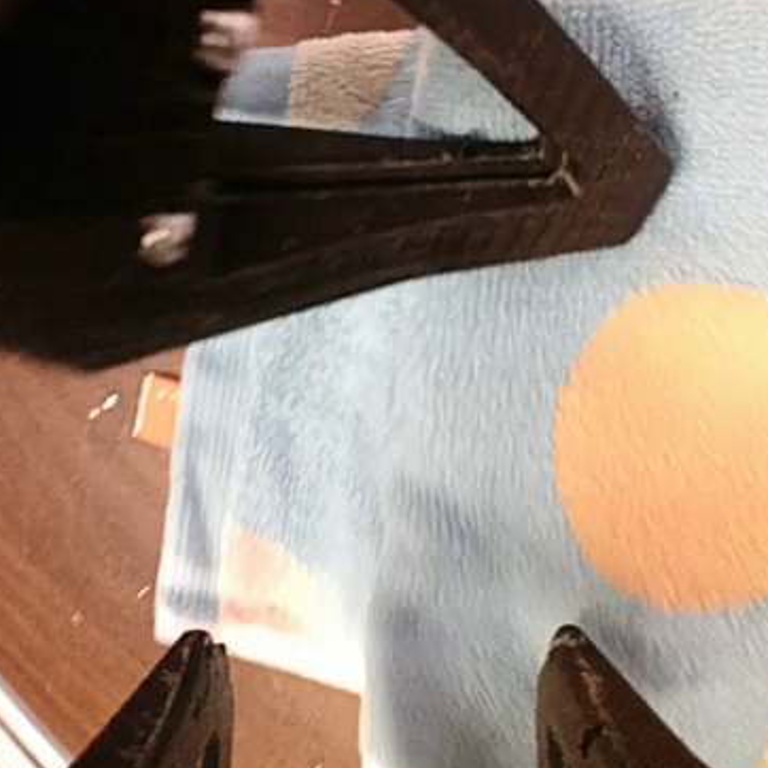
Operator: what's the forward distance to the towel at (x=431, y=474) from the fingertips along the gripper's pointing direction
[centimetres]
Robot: around 3.0 centimetres
